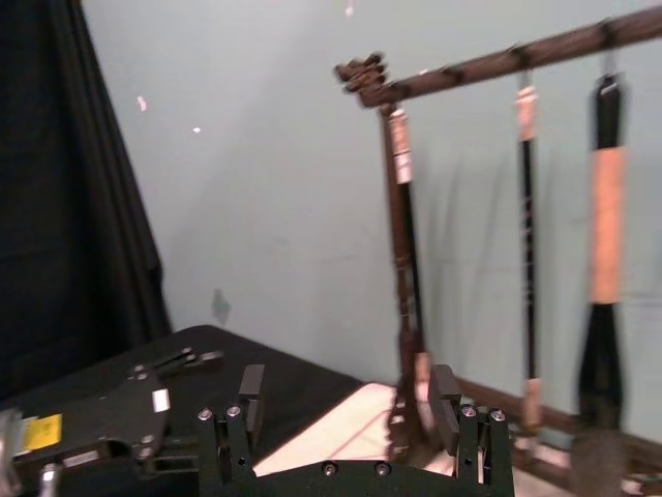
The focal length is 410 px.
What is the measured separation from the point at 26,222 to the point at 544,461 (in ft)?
2.99

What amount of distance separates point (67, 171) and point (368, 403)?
0.76 meters

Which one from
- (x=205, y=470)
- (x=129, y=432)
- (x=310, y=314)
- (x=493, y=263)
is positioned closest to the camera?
(x=205, y=470)

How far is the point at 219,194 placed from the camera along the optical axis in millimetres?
676

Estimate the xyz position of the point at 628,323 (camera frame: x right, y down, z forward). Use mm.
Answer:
(236, 59, 318)

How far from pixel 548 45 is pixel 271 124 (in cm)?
39.0

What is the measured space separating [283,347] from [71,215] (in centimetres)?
53.9

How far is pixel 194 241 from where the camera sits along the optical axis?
783mm

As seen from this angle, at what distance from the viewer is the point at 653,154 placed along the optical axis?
28.1cm

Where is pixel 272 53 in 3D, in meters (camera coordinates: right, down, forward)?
(-0.070, -0.244, 0.507)

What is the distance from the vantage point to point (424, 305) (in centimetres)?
45.3

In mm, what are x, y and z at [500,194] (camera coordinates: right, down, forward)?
(153, -49, 362)

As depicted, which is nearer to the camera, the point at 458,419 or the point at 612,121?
the point at 458,419

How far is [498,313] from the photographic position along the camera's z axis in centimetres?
39.5

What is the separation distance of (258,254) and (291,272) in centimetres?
7.6

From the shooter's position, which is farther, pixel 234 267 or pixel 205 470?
pixel 234 267

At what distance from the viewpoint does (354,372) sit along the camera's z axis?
0.56 metres

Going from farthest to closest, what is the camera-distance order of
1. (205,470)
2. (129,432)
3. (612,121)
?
(129,432)
(612,121)
(205,470)

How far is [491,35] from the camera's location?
0.33m

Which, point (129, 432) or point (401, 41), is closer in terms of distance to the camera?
point (129, 432)

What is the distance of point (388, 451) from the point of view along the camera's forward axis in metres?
0.37

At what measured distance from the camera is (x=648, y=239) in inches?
11.62

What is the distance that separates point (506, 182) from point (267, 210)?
348 mm
